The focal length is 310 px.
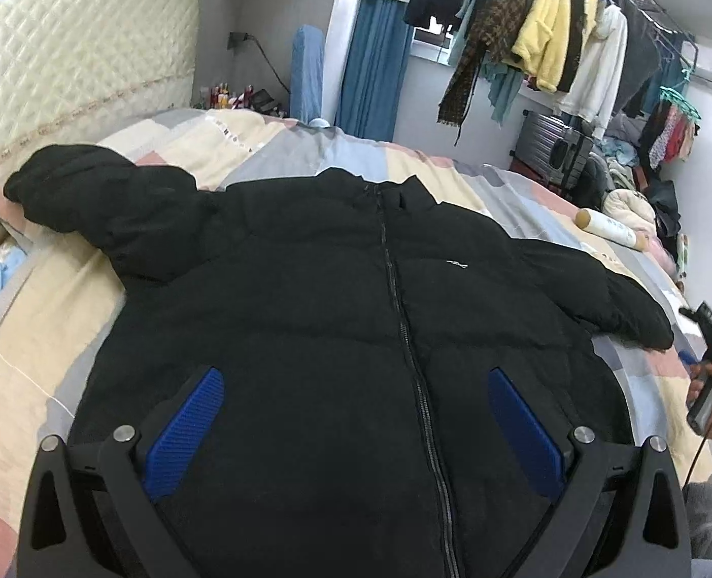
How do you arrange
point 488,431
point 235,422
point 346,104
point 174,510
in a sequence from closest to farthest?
point 174,510 < point 235,422 < point 488,431 < point 346,104

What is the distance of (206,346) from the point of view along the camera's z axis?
0.246 meters

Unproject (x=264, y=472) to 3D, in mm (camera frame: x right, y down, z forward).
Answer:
(-61, 124, 177)

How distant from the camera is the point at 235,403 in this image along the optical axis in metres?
0.214

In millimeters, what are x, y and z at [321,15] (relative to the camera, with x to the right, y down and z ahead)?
(-145, -1185, 965)

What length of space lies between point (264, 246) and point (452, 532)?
353 mm

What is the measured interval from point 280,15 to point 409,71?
1.122 meters

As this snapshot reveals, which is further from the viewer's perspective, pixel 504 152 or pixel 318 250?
pixel 504 152

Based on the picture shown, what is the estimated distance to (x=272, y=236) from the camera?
0.390 meters

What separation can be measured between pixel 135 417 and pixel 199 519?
0.309 ft

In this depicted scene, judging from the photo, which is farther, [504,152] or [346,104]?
[504,152]

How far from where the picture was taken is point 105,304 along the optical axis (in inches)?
10.90

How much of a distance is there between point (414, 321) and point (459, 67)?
139.4 centimetres

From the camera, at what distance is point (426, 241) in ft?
1.473

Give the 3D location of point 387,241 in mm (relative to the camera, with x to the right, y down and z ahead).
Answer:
(45, -68, 443)

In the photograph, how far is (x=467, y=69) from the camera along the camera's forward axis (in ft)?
3.664

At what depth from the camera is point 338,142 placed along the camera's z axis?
77.3cm

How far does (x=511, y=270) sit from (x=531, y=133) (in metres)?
2.023

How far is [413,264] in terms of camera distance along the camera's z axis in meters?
0.408

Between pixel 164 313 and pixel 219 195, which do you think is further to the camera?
pixel 219 195

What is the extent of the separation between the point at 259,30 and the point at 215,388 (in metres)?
1.553

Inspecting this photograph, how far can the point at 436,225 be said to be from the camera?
1.552ft

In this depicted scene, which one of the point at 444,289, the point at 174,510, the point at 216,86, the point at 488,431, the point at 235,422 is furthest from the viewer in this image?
the point at 216,86
